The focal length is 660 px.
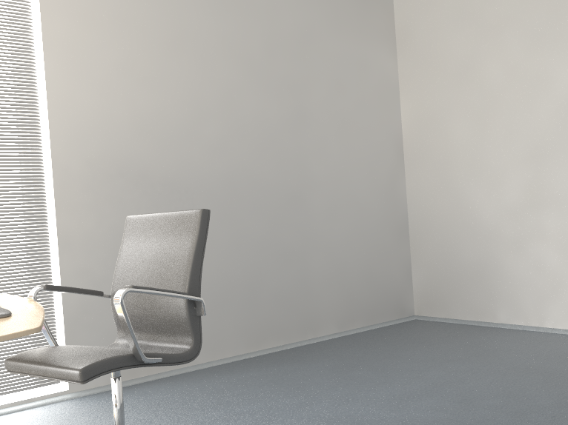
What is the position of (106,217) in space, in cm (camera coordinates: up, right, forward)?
(-3, -111, 416)

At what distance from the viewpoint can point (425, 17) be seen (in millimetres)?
5595

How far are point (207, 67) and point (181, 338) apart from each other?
2547 millimetres

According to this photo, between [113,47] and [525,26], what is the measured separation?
2955mm

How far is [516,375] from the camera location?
12.0ft

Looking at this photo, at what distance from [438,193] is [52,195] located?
3128 mm

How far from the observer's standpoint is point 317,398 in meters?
3.52

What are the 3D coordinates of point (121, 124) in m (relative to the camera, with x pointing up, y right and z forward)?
(0.56, -1.03, 4.25)

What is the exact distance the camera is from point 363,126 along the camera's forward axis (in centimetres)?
557

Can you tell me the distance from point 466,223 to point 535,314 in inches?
36.4

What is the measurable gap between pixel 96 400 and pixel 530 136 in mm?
3516

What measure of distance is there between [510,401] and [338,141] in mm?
2754

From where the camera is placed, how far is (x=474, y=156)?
526cm

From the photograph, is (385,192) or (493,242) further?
(385,192)

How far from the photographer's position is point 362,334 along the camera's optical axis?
208 inches

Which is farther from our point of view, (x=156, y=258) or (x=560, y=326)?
(x=560, y=326)

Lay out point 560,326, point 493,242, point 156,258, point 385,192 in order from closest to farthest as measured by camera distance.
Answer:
point 156,258 < point 560,326 < point 493,242 < point 385,192

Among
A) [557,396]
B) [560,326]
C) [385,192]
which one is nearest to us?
[557,396]

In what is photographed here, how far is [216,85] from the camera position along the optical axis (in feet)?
15.4

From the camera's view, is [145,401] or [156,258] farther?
[145,401]

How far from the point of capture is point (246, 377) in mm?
4138

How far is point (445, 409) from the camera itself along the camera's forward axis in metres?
3.14

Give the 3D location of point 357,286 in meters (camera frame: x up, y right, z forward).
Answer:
(-0.62, 0.61, 5.43)
